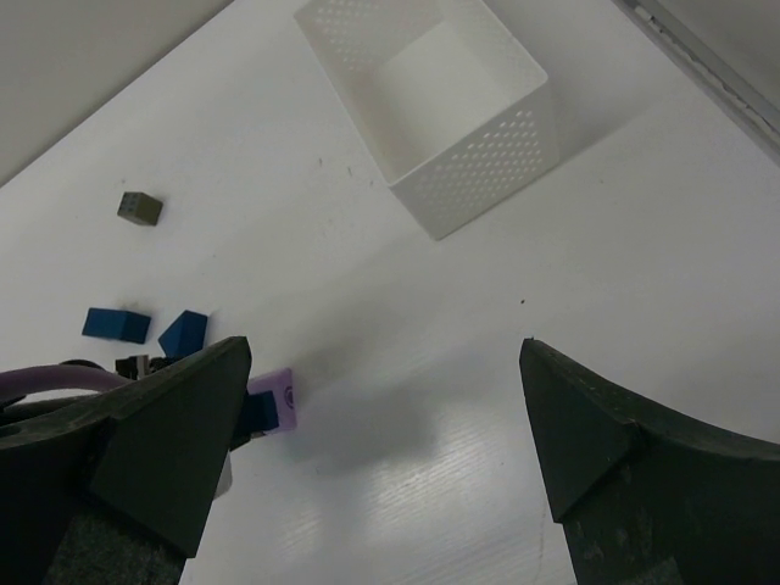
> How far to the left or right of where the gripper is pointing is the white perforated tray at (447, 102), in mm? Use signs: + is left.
-45
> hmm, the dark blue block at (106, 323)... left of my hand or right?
left
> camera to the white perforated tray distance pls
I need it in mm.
426
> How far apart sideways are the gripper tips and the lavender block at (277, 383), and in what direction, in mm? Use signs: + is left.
98
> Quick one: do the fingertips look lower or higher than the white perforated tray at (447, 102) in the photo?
lower
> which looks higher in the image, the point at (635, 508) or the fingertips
the fingertips
